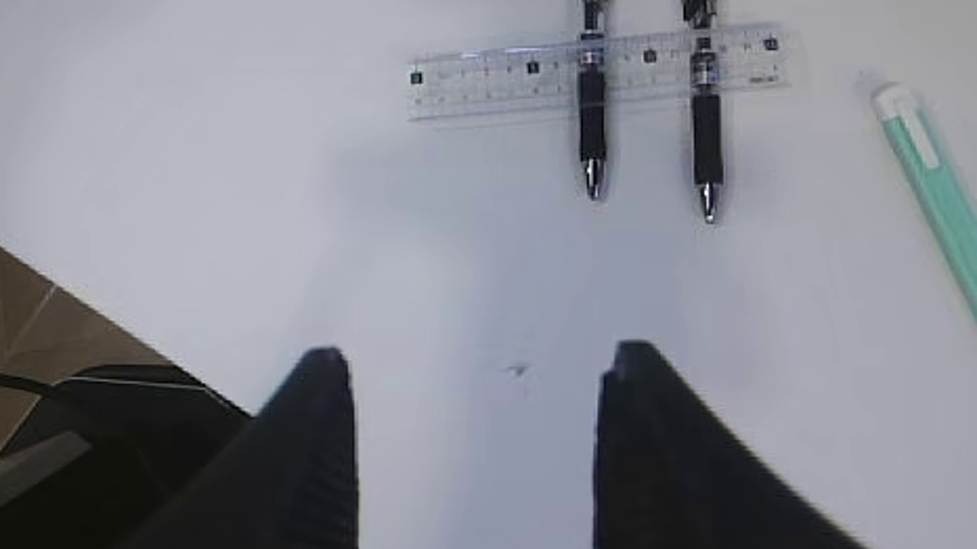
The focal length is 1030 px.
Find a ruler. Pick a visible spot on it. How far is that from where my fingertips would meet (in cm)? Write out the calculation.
Where the fingertips would meet: pixel (467, 374), depth ≈ 12.1 cm
Ruler: pixel (489, 82), depth ≈ 44.4 cm
Ahead = object depth - fingertip depth = 44.4 - 12.1 = 32.3 cm
Right of the fingertips ≈ 0.7 cm
Down from the fingertips ≈ -5.8 cm
Distance = √(ahead² + right² + down²) = √(32.3² + 0.7² + (-5.8)²) = 32.8 cm
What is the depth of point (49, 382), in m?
1.158
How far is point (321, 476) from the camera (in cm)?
9.7
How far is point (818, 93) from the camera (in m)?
0.436
